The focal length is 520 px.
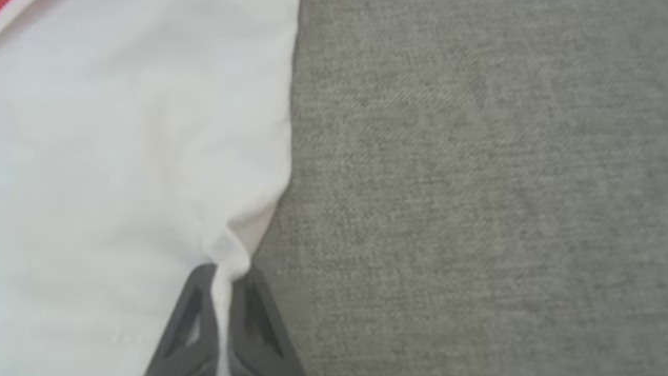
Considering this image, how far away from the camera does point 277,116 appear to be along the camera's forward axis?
11.8 centimetres

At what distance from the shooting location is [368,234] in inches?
3.95

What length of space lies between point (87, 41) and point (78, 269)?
2.41 inches

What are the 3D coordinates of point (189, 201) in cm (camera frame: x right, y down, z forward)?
(-2.9, 0.3, 10.4)

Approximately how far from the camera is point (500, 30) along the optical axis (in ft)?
0.440

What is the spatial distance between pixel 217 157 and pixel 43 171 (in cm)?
4.0

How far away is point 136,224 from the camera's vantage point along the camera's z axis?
0.101 meters

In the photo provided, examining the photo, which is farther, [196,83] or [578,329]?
[196,83]

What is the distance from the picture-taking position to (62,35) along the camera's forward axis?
127 millimetres

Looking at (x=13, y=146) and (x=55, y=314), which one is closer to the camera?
(x=55, y=314)

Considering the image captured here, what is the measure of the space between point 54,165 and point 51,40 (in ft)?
0.123

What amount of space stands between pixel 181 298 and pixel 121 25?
0.076 metres

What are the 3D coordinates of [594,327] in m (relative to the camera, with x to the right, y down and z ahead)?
(0.043, 0.023, 0.090)

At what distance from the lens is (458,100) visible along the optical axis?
120 millimetres

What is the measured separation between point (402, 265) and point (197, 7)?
3.27 inches

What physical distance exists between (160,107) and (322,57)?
0.040 meters

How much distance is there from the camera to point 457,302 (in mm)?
92

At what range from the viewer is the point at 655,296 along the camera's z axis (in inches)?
3.66

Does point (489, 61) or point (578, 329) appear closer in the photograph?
point (578, 329)

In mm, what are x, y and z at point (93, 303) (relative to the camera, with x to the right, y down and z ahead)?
(-46, 22, 93)

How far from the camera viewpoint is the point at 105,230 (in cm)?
10.1
